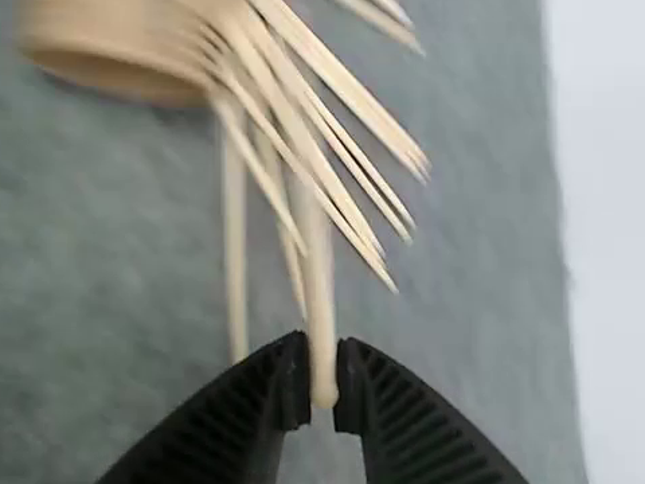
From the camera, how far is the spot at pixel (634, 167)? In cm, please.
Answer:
47.5 centimetres
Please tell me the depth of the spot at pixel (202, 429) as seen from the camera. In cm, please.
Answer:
10.0 centimetres
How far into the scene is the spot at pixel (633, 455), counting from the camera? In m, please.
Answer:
0.482 metres
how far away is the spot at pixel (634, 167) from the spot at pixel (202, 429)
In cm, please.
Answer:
46.9 centimetres
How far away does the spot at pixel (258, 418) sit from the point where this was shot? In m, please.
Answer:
0.105 metres
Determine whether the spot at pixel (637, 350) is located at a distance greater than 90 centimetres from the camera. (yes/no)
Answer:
no
